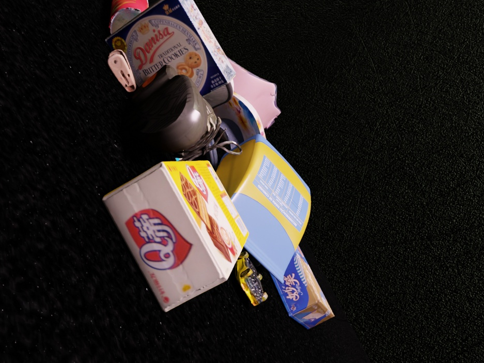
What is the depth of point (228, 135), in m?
0.920
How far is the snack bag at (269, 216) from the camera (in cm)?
77.9
